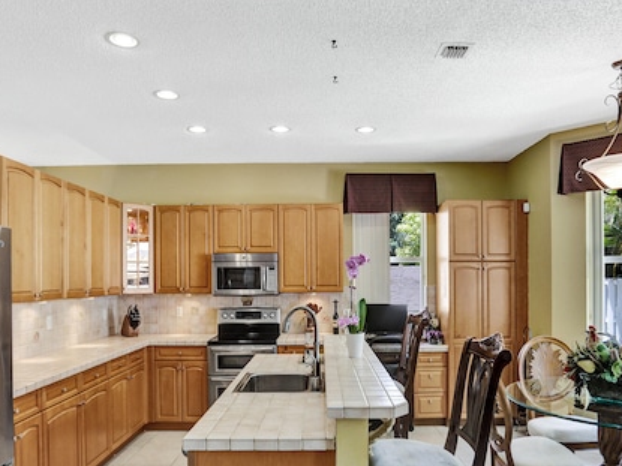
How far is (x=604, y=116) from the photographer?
12.5 ft

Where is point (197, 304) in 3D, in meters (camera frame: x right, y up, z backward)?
(-1.21, -0.78, -5.46)

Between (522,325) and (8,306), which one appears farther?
(522,325)

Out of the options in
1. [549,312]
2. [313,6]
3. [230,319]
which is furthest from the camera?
[230,319]

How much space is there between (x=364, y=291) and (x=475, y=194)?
1580 millimetres

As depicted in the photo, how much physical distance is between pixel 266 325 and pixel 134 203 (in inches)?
75.4

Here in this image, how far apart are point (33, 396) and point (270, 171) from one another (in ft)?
10.7

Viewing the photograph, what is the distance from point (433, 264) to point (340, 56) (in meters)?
3.17

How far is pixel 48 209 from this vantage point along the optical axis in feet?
12.3

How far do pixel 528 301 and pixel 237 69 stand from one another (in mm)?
3444

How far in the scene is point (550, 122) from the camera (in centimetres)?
396

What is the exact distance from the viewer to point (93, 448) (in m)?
3.70

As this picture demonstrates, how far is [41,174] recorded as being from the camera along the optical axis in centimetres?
369

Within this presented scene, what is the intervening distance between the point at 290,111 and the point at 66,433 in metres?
2.66

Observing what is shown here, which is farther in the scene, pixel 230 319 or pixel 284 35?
pixel 230 319

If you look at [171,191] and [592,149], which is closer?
[592,149]

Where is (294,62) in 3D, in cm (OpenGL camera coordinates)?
(-9, 94, -288)

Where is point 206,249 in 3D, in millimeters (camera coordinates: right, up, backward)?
(-1066, -177, -5235)

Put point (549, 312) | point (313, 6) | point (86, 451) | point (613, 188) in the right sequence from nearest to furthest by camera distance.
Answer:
point (313, 6)
point (613, 188)
point (86, 451)
point (549, 312)

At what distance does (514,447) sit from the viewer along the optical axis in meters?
2.81

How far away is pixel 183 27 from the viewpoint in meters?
2.50

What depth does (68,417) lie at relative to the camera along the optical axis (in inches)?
131

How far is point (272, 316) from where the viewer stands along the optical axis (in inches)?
207
